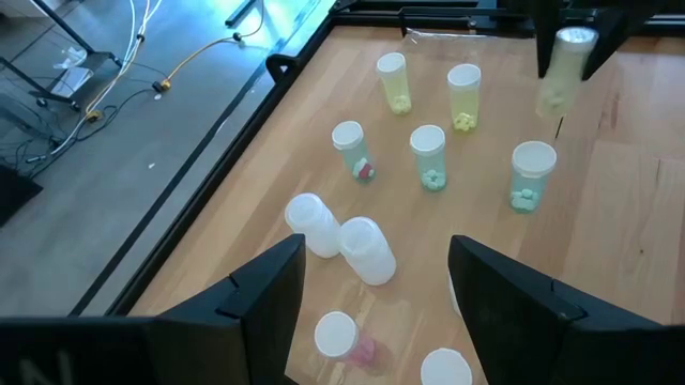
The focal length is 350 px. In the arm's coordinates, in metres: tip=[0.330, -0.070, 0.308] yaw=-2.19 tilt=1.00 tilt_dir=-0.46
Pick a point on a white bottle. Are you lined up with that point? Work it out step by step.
White bottle: pixel (365, 249)
Where the gripper would land if lowered vertically: (417, 361)
Error right in the picture ~ -0.024 m
Error up in the picture ~ 0.061 m
Picture right, in the arm's axes = (cos(yaw), sin(yaw)) = (cos(-2.19), sin(-2.19)) = (-0.580, -0.814)
Picture up, in the arm's axes = (-sin(yaw), cos(yaw)) = (0.814, -0.580)
Move = error right * picture right + error up * picture up = -0.024 * (-0.580, -0.814) + 0.061 * (0.814, -0.580) = (0.064, -0.016) m
Goal = tip + move = (0.330, -0.070) + (0.064, -0.016) = (0.394, -0.086) m
Distance to move = sqrt(0.064**2 + (-0.016)**2) = 0.066 m
Lined up (within 0.02 m)? 0.066 >= 0.02, so no
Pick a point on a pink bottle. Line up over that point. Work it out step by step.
Pink bottle: pixel (346, 345)
Where the gripper would land if lowered vertically: (417, 361)
Error right in the picture ~ -0.037 m
Error up in the picture ~ 0.000 m
Picture right, in the arm's axes = (cos(yaw), sin(yaw)) = (cos(-2.19), sin(-2.19)) = (-0.580, -0.814)
Picture up, in the arm's axes = (-sin(yaw), cos(yaw)) = (0.814, -0.580)
Move = error right * picture right + error up * picture up = -0.037 * (-0.580, -0.814) + 0.000 * (0.814, -0.580) = (0.021, 0.030) m
Goal = tip + move = (0.330, -0.070) + (0.021, 0.030) = (0.351, -0.040) m
Distance to move = sqrt(0.021**2 + 0.030**2) = 0.037 m
Lined up already (within 0.02 m)? 0.037 >= 0.02, so no
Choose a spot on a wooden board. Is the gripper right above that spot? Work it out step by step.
Wooden board: pixel (600, 239)
Where the gripper would land if lowered vertically: (417, 361)
Error right in the picture ~ 0.211 m
Error up in the picture ~ 0.138 m
Picture right, in the arm's axes = (cos(yaw), sin(yaw)) = (cos(-2.19), sin(-2.19)) = (-0.580, -0.814)
Picture up, in the arm's axes = (-sin(yaw), cos(yaw)) = (0.814, -0.580)
Move = error right * picture right + error up * picture up = 0.211 * (-0.580, -0.814) + 0.138 * (0.814, -0.580) = (-0.010, -0.252) m
Goal = tip + move = (0.330, -0.070) + (-0.010, -0.252) = (0.320, -0.322) m
Distance to move = sqrt((-0.010)**2 + (-0.252)**2) = 0.252 m
Lined up (within 0.02 m)? 0.252 >= 0.02, so no
